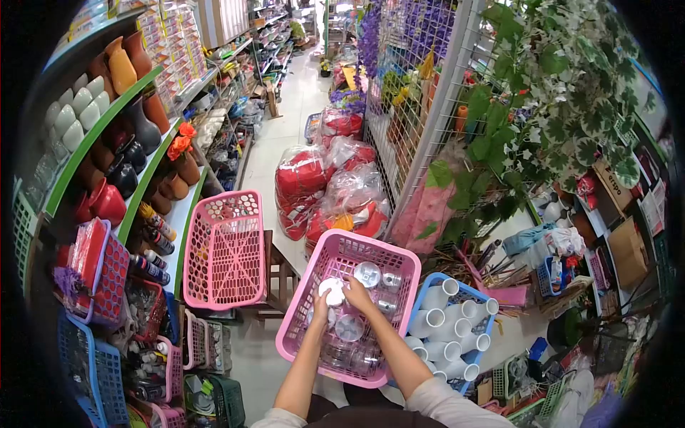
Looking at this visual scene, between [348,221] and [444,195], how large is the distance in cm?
46.5

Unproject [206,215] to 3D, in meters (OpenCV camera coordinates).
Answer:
(-0.615, 0.017, 0.813)

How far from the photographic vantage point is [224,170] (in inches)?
62.78

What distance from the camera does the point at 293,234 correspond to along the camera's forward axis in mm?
1548

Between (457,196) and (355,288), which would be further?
(457,196)

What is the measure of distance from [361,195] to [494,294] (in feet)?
2.876

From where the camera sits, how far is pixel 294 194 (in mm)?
1370

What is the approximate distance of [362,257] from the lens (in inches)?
28.57

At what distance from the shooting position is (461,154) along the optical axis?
51.8 centimetres

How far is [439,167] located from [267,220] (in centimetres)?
157.2

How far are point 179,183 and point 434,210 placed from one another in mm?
1215

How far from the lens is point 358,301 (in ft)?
1.670

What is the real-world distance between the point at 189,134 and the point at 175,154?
0.401 ft

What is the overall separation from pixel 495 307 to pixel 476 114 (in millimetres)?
605

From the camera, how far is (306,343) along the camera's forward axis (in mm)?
431

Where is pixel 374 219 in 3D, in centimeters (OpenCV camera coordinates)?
(12.5, 3.5, 102.7)

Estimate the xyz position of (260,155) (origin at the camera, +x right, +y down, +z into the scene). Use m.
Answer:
(-0.902, -0.591, 2.099)

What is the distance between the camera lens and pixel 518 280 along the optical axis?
82.0 centimetres

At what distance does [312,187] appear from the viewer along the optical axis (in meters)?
1.377
